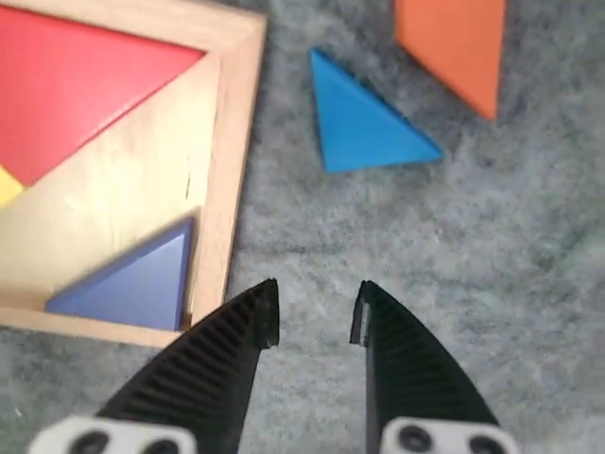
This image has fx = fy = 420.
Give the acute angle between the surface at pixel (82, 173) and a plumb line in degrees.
87 degrees
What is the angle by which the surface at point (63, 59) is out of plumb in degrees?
89 degrees
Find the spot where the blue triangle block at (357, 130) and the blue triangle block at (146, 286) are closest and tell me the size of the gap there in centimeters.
4.6 centimetres
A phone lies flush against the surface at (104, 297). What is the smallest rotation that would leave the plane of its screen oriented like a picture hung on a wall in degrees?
90 degrees
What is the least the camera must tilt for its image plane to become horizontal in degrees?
31 degrees
